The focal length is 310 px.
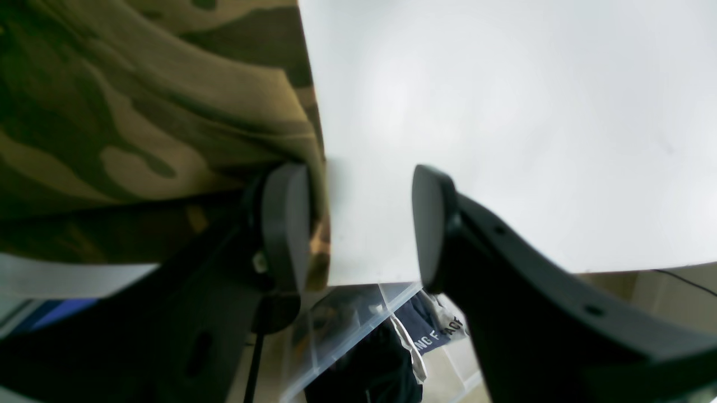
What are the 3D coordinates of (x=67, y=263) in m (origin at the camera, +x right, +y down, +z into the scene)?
(-0.115, 0.024, 0.120)

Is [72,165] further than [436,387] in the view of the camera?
No

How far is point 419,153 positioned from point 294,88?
2.87 inches

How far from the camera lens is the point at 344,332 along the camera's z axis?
797mm

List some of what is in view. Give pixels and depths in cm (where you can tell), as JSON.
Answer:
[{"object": "t-shirt", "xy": [140, 112], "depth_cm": 10.9}, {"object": "clear bin", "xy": [348, 324]}]

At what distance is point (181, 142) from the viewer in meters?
0.11

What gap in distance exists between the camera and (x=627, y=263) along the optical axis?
0.21 m

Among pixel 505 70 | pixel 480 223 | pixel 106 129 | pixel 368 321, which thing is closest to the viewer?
pixel 480 223

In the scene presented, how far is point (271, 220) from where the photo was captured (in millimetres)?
82

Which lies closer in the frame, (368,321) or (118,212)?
(118,212)

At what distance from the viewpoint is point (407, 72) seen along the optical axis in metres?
0.15

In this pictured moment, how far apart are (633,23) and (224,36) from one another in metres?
0.21

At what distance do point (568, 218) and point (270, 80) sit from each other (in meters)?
0.19

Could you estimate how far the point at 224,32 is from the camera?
10.7 cm

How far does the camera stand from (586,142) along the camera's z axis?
0.18 meters

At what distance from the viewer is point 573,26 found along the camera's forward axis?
158 millimetres

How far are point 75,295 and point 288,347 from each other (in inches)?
35.65

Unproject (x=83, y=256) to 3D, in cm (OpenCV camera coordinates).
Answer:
(-10.8, 2.1, 11.9)
